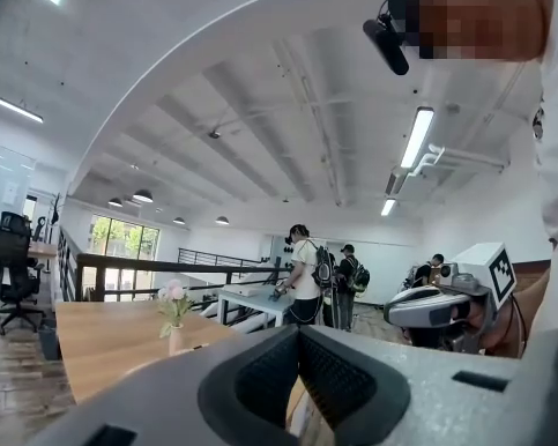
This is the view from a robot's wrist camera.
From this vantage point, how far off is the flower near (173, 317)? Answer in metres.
0.57 meters.
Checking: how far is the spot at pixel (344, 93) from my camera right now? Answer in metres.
2.09 meters.
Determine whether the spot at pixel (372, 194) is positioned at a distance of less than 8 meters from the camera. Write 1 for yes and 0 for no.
1
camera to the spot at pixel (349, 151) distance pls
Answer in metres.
3.34 meters.
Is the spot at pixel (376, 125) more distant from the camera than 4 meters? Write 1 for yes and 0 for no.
0
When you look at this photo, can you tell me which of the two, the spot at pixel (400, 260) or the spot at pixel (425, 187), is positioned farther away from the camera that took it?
The spot at pixel (400, 260).
